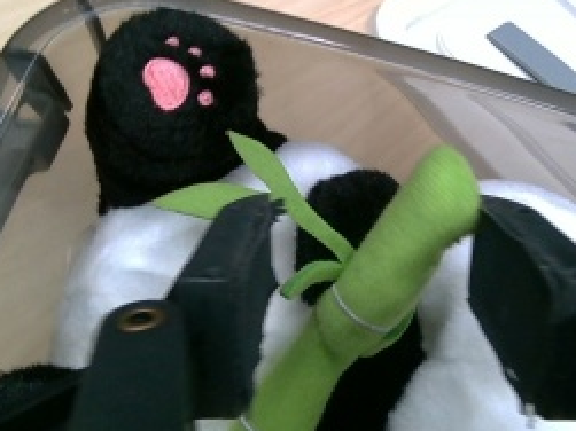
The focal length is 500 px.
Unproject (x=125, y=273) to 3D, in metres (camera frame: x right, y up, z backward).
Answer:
(-0.038, -0.014, -0.122)

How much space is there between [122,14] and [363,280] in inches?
3.92

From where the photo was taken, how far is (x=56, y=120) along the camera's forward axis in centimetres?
14.4

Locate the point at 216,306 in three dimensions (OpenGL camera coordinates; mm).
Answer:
(-10, -13, -73)

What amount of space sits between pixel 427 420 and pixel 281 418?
4.1 cm

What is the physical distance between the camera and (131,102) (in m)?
0.136

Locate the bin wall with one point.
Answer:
(361, 40)

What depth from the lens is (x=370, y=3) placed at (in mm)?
328

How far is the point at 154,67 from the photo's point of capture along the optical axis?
13.7 cm

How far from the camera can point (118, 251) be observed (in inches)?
5.29

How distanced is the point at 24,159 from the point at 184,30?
54 mm

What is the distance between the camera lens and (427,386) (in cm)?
12.2

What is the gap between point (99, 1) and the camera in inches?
5.43

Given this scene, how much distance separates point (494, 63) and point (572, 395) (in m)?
0.288

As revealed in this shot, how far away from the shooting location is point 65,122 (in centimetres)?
14.9

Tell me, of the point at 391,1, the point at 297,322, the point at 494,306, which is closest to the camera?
the point at 494,306

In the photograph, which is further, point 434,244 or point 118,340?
point 434,244
